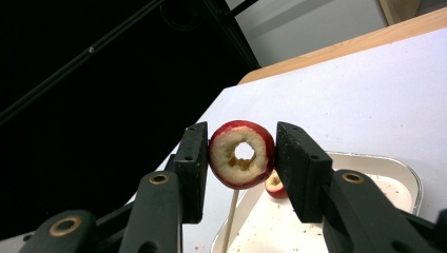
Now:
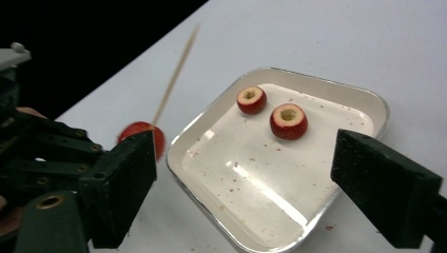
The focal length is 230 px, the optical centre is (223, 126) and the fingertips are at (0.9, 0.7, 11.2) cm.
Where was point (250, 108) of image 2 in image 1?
[280, 193]
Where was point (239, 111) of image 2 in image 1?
[271, 197]
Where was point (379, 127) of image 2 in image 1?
[415, 194]
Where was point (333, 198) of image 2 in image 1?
out of view
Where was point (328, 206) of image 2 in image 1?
out of view
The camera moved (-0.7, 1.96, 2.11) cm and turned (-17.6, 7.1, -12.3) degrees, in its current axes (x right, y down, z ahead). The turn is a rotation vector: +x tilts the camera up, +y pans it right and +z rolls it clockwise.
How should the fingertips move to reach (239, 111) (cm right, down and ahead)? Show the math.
In image 1: (271, 197)
Lens distortion: small
Without the rotation = (271, 197) rotated by (17.6, -7.1, 12.3) degrees = (232, 129)
Parallax in y = 129 - 111 = 18 px
Pixels from centre = 129 - 126 = 3 px
Depth = (focal length * move down - pixels from centre * move ahead) / parallax = (230 * 1.96 - 3 * 2.11) / 18 = (450.8 - 6.33) / 18 = 444.47 / 18 = 24.7 cm
Right of the camera = (x - centre x) * depth / focal length = (239 - 223) * 24.7 / 230 = 1.7 cm
Down from the camera = (y - centre y) * depth / focal length = (111 - 126) * 24.7 / 230 = -1.6 cm
Offset = (right, down, depth) - fingertips = (1.7, -1.6, 24.7) - (0.9, 0.7, 11.2) = (0.8, -2.3, 13.5) cm
Would closing now pinch that exact spot? no
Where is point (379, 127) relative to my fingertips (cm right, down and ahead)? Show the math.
In image 1: (415, 194)
Lens distortion: small
Without the rotation = (415, 194) rotated by (17.6, -7.1, 12.3) degrees = (353, 150)
Parallax in x = 353 - 379 = -26 px
Pixels from centre = 353 - 223 = 130 px
Depth = (focal length * move right - pixels from centre * move ahead) / parallax = (230 * (-0.7) - 130 * 2.11) / (-26) = (-161 - 274.3) / (-26) = -435.3 / (-26) = 16.7 cm
Right of the camera = (x - centre x) * depth / focal length = (379 - 223) * 16.7 / 230 = 11.3 cm
Down from the camera = (y - centre y) * depth / focal length = (127 - 126) * 16.7 / 230 = 0.1 cm
Offset = (right, down, depth) - fingertips = (11.3, 0.1, 16.7) - (0.9, 0.7, 11.2) = (10.4, -0.6, 5.5) cm
Would closing now pinch that exact spot? no
